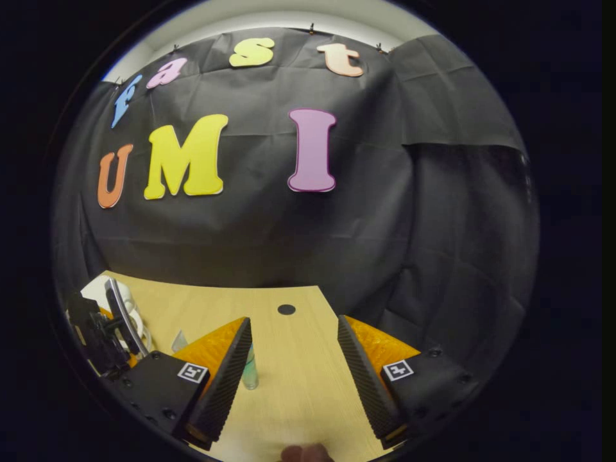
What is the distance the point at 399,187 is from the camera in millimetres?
818

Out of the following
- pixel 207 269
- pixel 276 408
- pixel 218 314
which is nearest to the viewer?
pixel 276 408

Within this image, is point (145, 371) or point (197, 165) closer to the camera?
point (145, 371)

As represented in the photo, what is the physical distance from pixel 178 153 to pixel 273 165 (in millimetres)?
361

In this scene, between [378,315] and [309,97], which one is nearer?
[309,97]

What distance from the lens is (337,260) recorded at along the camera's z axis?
82.3cm

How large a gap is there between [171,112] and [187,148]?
22.8 centimetres

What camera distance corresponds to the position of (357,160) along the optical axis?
0.766 meters

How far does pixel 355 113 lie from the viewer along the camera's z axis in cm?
72.7

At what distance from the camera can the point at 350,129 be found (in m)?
0.737

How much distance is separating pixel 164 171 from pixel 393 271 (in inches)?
41.83

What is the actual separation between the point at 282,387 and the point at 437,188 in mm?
889

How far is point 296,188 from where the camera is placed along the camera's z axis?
73.2 cm

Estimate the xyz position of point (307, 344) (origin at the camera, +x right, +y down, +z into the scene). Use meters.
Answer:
(0.005, 0.323, 0.464)

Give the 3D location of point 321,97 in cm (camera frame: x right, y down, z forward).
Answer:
(6.6, -60.9, 68.5)

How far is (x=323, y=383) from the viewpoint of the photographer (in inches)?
12.93

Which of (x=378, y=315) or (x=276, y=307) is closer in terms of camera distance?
(x=276, y=307)

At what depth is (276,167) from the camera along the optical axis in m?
0.703

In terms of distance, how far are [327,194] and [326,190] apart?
0.017 metres

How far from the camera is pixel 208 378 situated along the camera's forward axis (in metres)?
0.062

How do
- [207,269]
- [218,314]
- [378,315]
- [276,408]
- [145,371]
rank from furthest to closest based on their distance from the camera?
[378,315]
[207,269]
[218,314]
[276,408]
[145,371]

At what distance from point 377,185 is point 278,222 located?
42.7 cm

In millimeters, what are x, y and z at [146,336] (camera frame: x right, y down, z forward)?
(-404, 293, 346)
